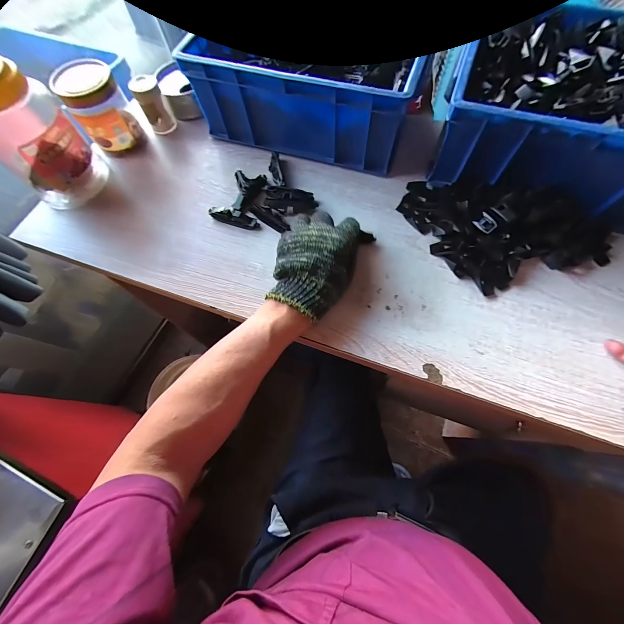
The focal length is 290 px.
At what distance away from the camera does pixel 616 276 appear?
384mm

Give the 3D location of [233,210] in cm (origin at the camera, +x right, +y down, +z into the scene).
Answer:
(-12.1, -15.5, 43.8)

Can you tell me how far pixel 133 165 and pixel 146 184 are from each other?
4.0 cm

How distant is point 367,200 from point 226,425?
0.371 meters

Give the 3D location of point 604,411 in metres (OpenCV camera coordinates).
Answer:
(0.336, 0.114, 0.328)

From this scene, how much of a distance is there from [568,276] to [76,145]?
2.414ft

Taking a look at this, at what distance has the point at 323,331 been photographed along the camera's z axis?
1.214 ft

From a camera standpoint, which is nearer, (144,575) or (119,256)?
(144,575)

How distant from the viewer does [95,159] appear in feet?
1.575

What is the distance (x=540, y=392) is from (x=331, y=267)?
287 mm

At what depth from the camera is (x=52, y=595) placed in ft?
0.572

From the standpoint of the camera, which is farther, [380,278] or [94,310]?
[94,310]

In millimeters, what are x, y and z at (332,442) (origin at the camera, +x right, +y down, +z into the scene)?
(37, 235, 516)

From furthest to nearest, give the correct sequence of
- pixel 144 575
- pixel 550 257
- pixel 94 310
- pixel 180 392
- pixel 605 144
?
pixel 94 310 → pixel 550 257 → pixel 605 144 → pixel 180 392 → pixel 144 575

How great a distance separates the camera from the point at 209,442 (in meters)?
0.292

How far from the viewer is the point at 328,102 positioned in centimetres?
38.4

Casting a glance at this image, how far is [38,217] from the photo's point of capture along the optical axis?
46.7cm

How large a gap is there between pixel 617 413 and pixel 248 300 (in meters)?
0.457

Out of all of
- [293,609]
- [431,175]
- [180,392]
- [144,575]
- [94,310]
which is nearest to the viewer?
[144,575]

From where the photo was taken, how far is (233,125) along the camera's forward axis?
48.1cm

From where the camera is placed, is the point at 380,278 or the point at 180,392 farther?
the point at 380,278

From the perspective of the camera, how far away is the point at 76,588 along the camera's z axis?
0.583ft

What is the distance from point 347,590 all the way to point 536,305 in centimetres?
38.1
